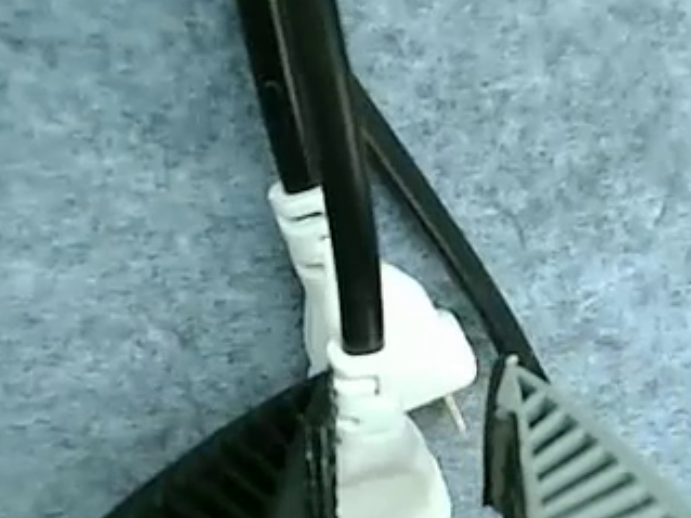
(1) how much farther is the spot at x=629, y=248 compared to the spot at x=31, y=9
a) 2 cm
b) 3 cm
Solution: b
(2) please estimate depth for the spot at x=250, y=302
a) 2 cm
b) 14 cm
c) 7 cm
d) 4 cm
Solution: b
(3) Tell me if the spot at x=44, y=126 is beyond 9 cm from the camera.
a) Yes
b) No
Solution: a
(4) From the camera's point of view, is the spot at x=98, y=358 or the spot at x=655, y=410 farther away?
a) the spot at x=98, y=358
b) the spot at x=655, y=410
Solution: b
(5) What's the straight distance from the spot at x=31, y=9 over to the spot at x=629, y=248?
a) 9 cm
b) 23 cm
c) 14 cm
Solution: a
